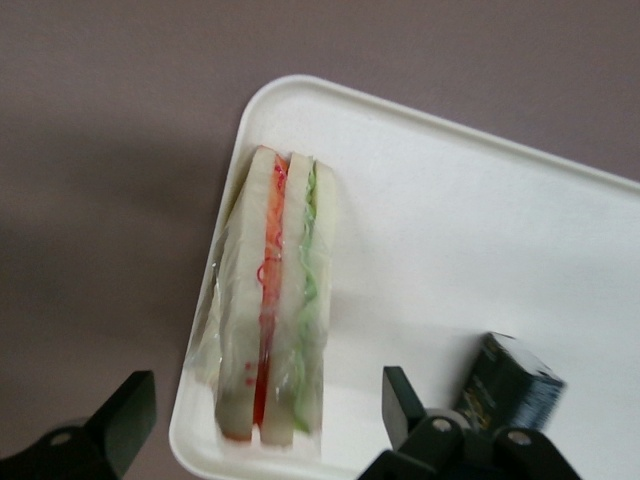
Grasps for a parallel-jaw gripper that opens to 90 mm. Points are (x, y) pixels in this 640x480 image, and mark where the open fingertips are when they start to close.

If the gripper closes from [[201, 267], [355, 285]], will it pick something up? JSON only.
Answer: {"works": true}

